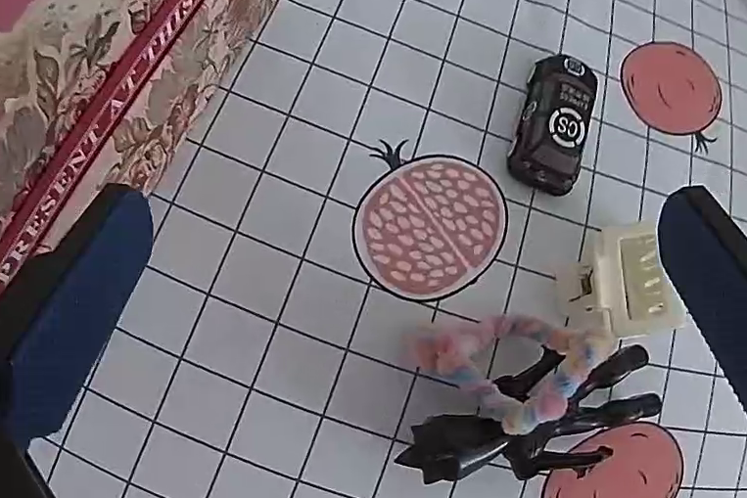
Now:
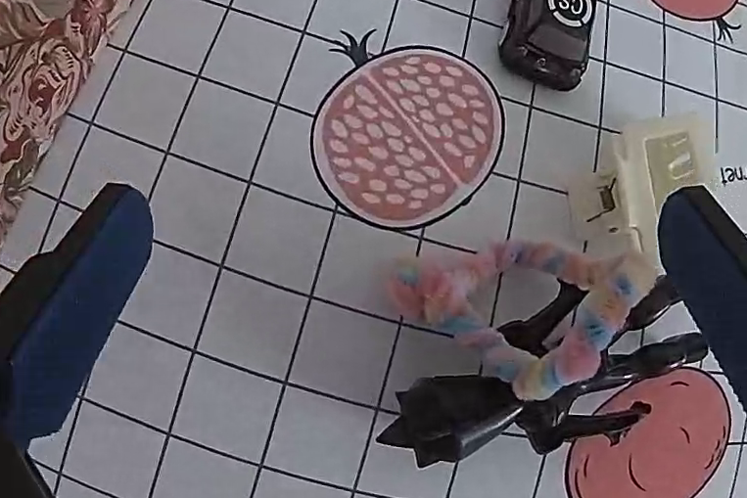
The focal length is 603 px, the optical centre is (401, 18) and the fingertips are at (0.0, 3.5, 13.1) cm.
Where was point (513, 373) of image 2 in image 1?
[502, 414]
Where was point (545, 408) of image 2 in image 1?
[525, 442]
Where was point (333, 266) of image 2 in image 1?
[366, 327]
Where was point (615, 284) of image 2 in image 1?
[581, 350]
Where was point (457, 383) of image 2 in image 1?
[459, 420]
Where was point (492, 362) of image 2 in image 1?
[487, 406]
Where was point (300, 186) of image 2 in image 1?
[342, 263]
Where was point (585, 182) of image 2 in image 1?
[570, 270]
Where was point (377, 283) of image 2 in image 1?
[400, 341]
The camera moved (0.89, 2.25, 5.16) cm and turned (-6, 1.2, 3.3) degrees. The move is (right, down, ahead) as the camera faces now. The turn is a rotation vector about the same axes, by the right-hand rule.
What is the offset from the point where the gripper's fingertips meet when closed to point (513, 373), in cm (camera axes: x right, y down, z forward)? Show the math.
In image 1: (502, 414)
Lens distortion: too large to triangulate
Depth by eye ≈ 14.1 cm
Right of the camera ≈ 3.0 cm
Down from the camera ≈ 9.6 cm
Offset = (right, down, depth) − fingertips = (3.0, 9.6, 14.1) − (0.0, 3.5, 13.1) = (3.0, 6.1, 1.0) cm
Between the fingers? no
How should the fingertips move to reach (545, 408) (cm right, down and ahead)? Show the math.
In image 1: (525, 442)
Lens distortion: too large to triangulate
Depth by eye ≈ 14.3 cm
Right of the camera ≈ 4.1 cm
Down from the camera ≈ 11.2 cm
Offset = (right, down, depth) − fingertips = (4.1, 11.2, 14.3) − (0.0, 3.5, 13.1) = (4.1, 7.7, 1.2) cm
Between the fingers? no
